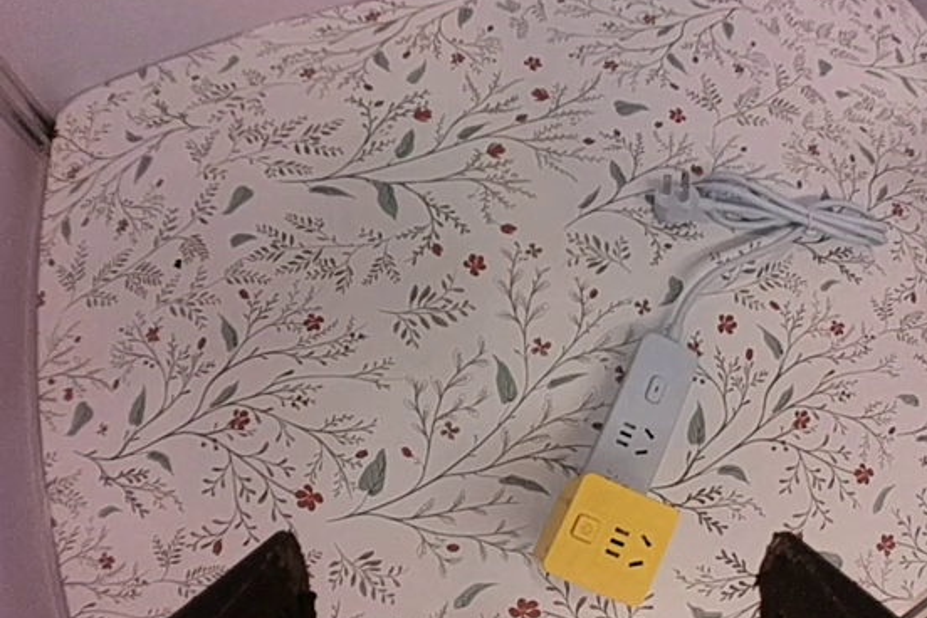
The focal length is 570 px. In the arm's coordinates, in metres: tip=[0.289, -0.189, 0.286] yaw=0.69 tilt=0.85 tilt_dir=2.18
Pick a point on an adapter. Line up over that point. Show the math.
Adapter: pixel (640, 425)
Going straight down, the gripper lands at: (492, 529)
Gap right in the picture ≈ 0.095 m
Gap up in the picture ≈ 0.068 m
Picture right, in the arm's axes = (cos(yaw), sin(yaw)) = (cos(0.69), sin(0.69)) = (0.771, 0.637)
Picture up, in the arm's axes = (-sin(yaw), cos(yaw)) = (-0.637, 0.771)
Move = gap right × picture right + gap up × picture up = 0.095 × (0.771, 0.637) + 0.068 × (-0.637, 0.771) = (0.030, 0.113) m
Goal = tip + move = (0.289, -0.189) + (0.030, 0.113) = (0.319, -0.076) m
Distance to move = √(0.030² + 0.113²) = 0.117 m
Lined up before the move (within 0.02 m)? 0.117 ≥ 0.02, so no
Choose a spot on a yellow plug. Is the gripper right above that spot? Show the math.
Yellow plug: pixel (607, 534)
Going straight down, the gripper lands at: (492, 529)
Gap right in the picture ≈ 0.058 m
Gap up in the picture ≈ 0.000 m
Picture right, in the arm's axes = (cos(yaw), sin(yaw)) = (cos(0.69), sin(0.69)) = (0.771, 0.637)
Picture up, in the arm's axes = (-sin(yaw), cos(yaw)) = (-0.637, 0.771)
Move = gap right × picture right + gap up × picture up = 0.058 × (0.771, 0.637) + 0.000 × (-0.637, 0.771) = (0.045, 0.037) m
Goal = tip + move = (0.289, -0.189) + (0.045, 0.037) = (0.334, -0.152) m
Distance to move = √(0.045² + 0.037²) = 0.058 m
Lined up (within 0.02 m)? 0.058 ≥ 0.02, so no
